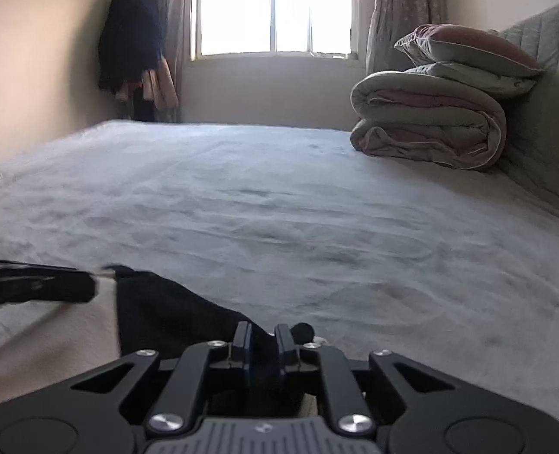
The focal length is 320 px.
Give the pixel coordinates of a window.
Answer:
(272, 9)

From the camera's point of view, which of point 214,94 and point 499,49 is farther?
point 214,94

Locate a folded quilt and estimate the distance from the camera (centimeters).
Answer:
(428, 125), 83.1 centimeters

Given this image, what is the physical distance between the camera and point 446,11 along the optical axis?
172.2cm

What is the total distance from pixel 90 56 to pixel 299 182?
2395 millimetres

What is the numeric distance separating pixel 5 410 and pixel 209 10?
2.926m

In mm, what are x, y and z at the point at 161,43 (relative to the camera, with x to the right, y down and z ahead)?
(-871, -1423, 2066)

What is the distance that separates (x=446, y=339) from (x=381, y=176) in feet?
1.466

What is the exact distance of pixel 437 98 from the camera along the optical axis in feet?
2.604

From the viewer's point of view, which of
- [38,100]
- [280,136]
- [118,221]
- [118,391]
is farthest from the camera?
[38,100]

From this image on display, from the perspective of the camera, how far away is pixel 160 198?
443 millimetres

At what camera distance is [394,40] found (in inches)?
73.65

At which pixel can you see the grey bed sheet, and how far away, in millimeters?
(302, 207), 420 millimeters

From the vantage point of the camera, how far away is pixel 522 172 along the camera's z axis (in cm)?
69.7

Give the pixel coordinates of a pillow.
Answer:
[470,46]

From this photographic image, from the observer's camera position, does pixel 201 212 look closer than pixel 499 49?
Yes

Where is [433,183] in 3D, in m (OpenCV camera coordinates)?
(0.297, -0.088, 0.572)

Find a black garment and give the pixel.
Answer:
[172, 307]

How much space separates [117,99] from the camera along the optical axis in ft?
7.648

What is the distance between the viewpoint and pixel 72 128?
76.47 inches

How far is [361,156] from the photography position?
774 mm

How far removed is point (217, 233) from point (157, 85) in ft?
7.874
